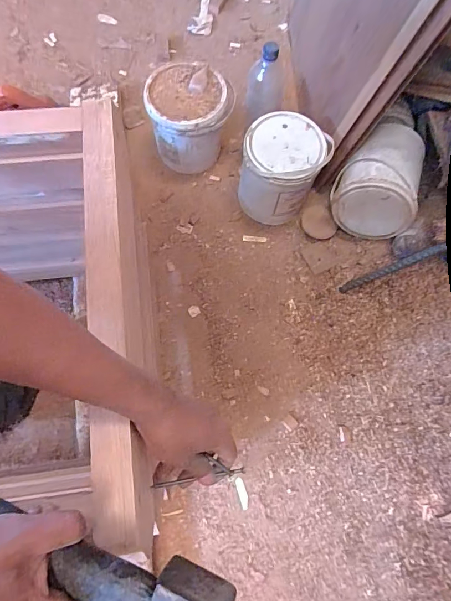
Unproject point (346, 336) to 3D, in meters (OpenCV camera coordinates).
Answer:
(0.287, 0.086, 0.931)

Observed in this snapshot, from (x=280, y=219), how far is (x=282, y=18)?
814 mm

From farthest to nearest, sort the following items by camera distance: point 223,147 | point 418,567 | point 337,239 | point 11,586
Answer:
1. point 223,147
2. point 337,239
3. point 418,567
4. point 11,586

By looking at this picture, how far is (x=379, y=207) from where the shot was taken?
0.901 m

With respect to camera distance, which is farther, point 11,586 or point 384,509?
point 384,509

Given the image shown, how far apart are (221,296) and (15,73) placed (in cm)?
100.9

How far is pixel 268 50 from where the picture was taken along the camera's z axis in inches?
30.98

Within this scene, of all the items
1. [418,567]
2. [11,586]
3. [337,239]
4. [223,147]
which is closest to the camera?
[11,586]

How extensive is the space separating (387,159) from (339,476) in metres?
0.702

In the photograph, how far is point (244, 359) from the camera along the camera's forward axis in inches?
35.75

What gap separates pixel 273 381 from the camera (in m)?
0.895

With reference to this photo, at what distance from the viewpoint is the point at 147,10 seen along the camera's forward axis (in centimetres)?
125.6

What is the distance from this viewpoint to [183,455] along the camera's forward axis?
1.236 feet

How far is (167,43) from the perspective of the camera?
48.86 inches

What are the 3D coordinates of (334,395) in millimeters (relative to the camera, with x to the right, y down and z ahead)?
(249, 217, 888)

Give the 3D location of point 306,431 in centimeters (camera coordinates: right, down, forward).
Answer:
(18.0, 29.0, 86.4)

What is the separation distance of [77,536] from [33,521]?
0.035 m

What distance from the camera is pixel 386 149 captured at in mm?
883

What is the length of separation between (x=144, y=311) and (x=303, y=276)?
401mm

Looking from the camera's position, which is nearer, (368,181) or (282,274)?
(368,181)

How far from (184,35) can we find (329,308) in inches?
40.49

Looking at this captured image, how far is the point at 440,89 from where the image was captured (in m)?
0.877

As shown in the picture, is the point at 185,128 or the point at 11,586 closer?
the point at 11,586
